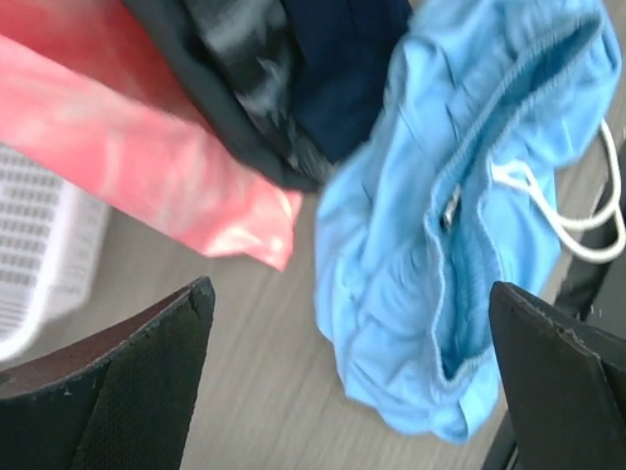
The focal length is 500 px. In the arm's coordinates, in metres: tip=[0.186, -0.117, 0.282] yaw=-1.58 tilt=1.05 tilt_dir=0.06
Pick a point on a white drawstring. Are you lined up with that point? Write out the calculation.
White drawstring: pixel (505, 173)
Where the gripper would land if lowered straight down: (399, 304)
Error right in the picture: about 0.083 m
Error up in the picture: about 0.099 m
Picture right, in the arm's axes = (cos(yaw), sin(yaw)) = (cos(-1.58), sin(-1.58)) = (-0.009, -1.000)
Picture up, in the arm's axes = (-sin(yaw), cos(yaw)) = (1.000, -0.009)
Move = error right * picture right + error up * picture up = 0.083 * (-0.009, -1.000) + 0.099 * (1.000, -0.009) = (0.098, -0.084) m
Target = tip + move = (0.186, -0.117) + (0.098, -0.084) = (0.284, -0.201) m
Length of the move = sqrt(0.098^2 + (-0.084)^2) = 0.129 m
Lined up (within 0.02 m)? 0.129 >= 0.02, so no
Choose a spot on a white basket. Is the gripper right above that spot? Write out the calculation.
White basket: pixel (34, 229)
Where the gripper would land if lowered straight down: (399, 304)
Error right in the picture: about -0.347 m
Error up in the picture: about 0.074 m
Picture right, in the arm's axes = (cos(yaw), sin(yaw)) = (cos(-1.58), sin(-1.58)) = (-0.009, -1.000)
Picture up, in the arm's axes = (-sin(yaw), cos(yaw)) = (1.000, -0.009)
Move = error right * picture right + error up * picture up = -0.347 * (-0.009, -1.000) + 0.074 * (1.000, -0.009) = (0.077, 0.346) m
Target = tip + move = (0.186, -0.117) + (0.077, 0.346) = (0.263, 0.229) m
Length of the move = sqrt(0.077^2 + 0.346^2) = 0.354 m
Lined up (within 0.02 m)? 0.354 >= 0.02, so no
